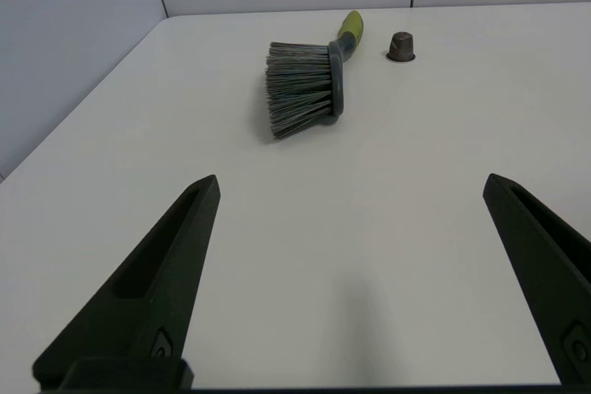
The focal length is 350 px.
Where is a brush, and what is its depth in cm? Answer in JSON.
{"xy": [308, 76], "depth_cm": 32.1}
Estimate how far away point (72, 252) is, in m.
0.232
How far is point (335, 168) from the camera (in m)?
0.288
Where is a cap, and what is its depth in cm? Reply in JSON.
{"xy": [400, 47], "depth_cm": 41.8}
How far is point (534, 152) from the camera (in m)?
0.294
